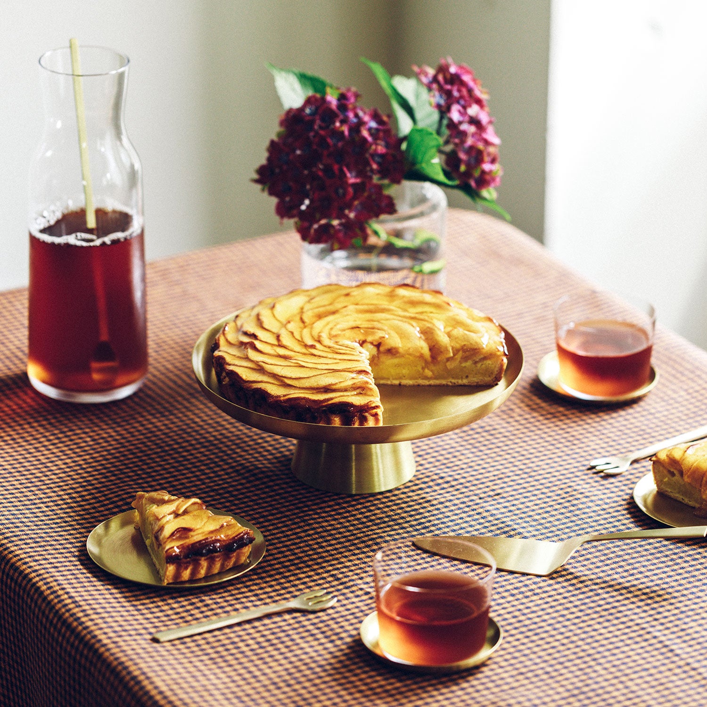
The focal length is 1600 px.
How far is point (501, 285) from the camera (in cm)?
152.3
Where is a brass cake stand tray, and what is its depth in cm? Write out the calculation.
Position in the image: (367, 443)
Edge pixels: (220, 409), (511, 392)
Apparent size = √((511 - 220)² + (409 - 392)²) = 291 px
Real size ≈ 21.6 cm
Distance = focal length · real size / apparent size = 1600 · 21.6 / 291 = 118.8 cm
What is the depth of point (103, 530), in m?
1.13
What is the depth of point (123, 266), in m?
1.27
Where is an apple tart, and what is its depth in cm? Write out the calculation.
Position in the image: (352, 350)
Edge pixels: (214, 363), (503, 336)
Apparent size = √((503 - 214)² + (363 - 336)²) = 290 px
Real size ≈ 21.9 cm
Distance = focal length · real size / apparent size = 1600 · 21.9 / 290 = 120.8 cm
